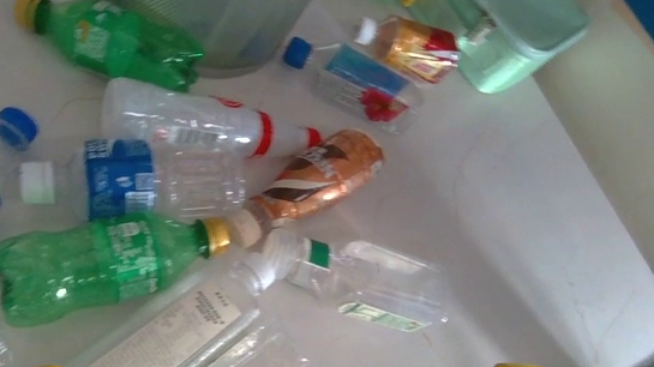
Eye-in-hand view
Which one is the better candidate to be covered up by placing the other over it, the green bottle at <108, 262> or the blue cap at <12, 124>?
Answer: the blue cap
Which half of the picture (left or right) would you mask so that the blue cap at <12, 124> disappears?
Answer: left
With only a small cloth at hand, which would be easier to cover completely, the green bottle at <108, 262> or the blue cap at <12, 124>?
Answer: the blue cap
